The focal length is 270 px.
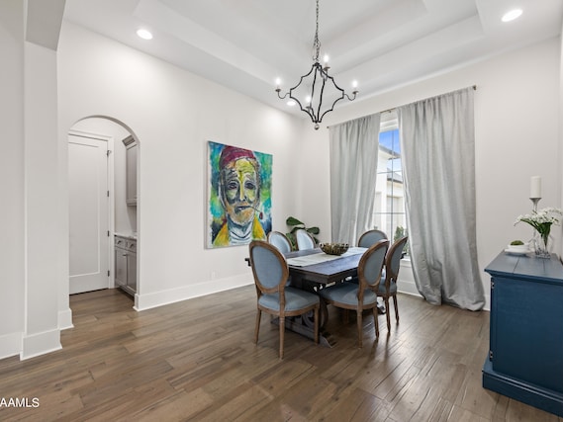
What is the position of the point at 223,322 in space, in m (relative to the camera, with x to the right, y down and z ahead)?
(-0.67, 1.26, 3.00)

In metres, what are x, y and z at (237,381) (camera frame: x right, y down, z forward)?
(-0.33, 1.26, 1.96)

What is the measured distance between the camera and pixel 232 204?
429 centimetres

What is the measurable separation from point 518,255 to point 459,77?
2527 millimetres

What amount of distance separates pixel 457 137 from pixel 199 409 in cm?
415

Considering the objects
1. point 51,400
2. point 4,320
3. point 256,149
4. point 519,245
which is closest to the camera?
point 51,400

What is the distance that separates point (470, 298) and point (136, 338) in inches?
156

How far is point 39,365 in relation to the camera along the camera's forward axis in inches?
81.9

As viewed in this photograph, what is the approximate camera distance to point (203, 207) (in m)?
3.96

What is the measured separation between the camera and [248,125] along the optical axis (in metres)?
4.61

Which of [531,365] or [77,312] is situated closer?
[531,365]

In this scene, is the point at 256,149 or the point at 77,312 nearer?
the point at 77,312

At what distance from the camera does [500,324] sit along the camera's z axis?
1925 mm

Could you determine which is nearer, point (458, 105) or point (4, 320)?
point (4, 320)

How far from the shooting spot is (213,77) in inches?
155

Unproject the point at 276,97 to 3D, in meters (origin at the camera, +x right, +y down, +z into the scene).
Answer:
(-0.10, -1.98, 4.68)

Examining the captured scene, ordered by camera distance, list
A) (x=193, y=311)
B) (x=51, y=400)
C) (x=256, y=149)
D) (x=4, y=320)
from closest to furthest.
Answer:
(x=51, y=400), (x=4, y=320), (x=193, y=311), (x=256, y=149)

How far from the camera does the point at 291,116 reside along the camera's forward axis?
5474 mm

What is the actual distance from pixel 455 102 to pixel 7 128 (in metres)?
5.01

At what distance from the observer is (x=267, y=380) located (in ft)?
6.50

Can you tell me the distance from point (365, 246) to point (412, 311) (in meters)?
0.98

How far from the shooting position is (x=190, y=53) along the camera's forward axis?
335cm

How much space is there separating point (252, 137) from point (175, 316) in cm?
306
